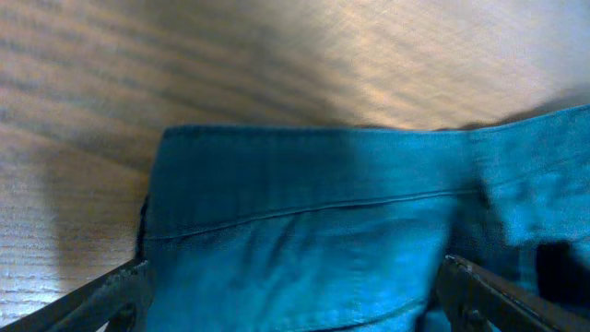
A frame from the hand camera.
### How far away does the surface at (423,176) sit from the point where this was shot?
180 mm.

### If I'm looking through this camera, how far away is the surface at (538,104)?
236 mm.

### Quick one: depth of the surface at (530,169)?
212 mm.

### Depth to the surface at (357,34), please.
167 mm.

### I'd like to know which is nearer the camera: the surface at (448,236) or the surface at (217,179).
The surface at (217,179).

